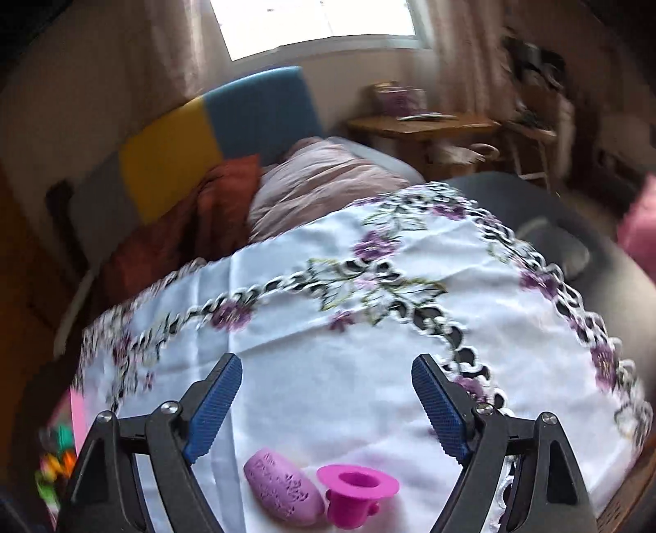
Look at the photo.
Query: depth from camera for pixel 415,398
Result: Around 0.188 m.
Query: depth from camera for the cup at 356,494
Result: Around 0.111 m.
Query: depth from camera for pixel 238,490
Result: Around 0.153 m.
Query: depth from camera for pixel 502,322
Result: Around 0.209 m.
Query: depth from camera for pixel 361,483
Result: Around 0.136 m.
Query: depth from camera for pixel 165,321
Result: Around 0.327 m.
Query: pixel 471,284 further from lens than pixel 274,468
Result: Yes
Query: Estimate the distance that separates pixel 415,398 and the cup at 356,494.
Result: Roughly 0.100 m.
